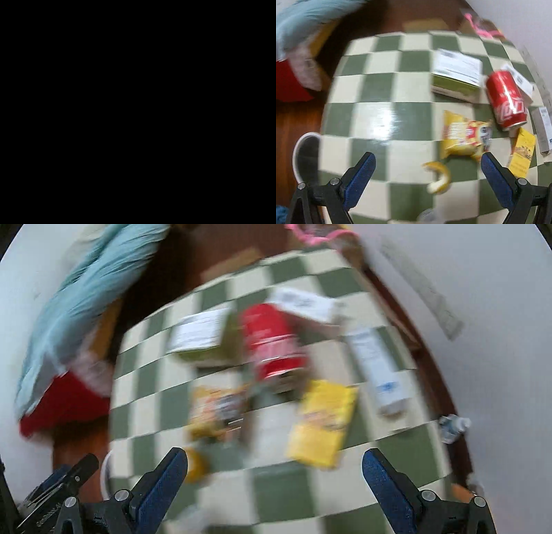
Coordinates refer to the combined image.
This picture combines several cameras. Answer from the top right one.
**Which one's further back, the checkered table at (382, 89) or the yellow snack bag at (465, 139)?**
checkered table

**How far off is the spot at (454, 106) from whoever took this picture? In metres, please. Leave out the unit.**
0.252

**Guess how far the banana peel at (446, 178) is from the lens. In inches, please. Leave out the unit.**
7.2

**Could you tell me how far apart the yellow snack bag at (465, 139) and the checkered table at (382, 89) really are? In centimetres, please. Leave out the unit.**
19.0

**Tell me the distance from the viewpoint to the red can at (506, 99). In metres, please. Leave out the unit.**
0.192

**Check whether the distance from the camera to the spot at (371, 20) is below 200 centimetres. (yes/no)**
Yes

